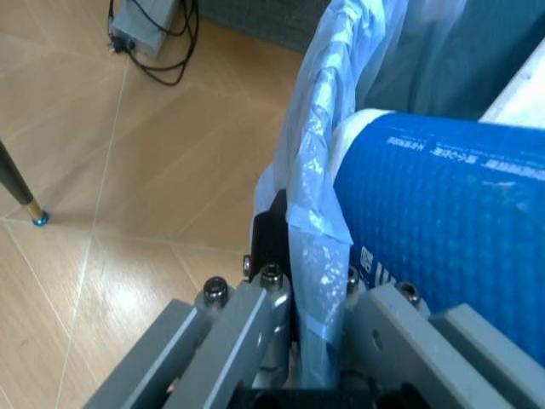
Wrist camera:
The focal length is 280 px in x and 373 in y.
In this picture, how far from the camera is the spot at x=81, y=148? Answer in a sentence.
The spot at x=81, y=148 sits about 80.0 centimeters away.
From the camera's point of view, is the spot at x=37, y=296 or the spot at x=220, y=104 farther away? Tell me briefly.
Probably the spot at x=220, y=104.
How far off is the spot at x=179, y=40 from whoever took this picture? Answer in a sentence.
Its depth is about 96.4 centimeters.
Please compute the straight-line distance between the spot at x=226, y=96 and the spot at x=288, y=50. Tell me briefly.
Roughly 30.5 centimeters.
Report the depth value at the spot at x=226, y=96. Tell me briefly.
Approximately 96.3 centimeters.
